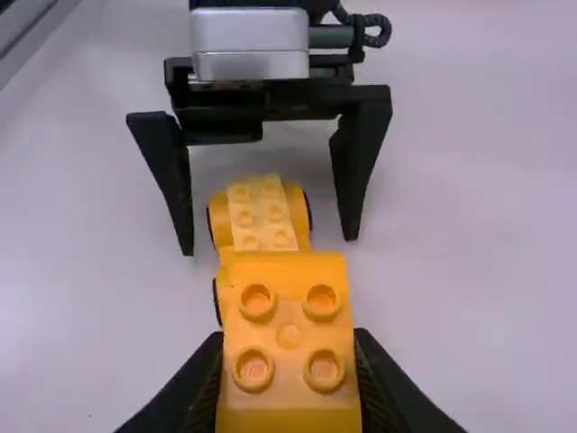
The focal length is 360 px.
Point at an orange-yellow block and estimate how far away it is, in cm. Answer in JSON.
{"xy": [289, 370], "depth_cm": 8.0}
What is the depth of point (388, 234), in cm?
22.7
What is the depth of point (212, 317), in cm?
19.8
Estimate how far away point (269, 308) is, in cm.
8.5
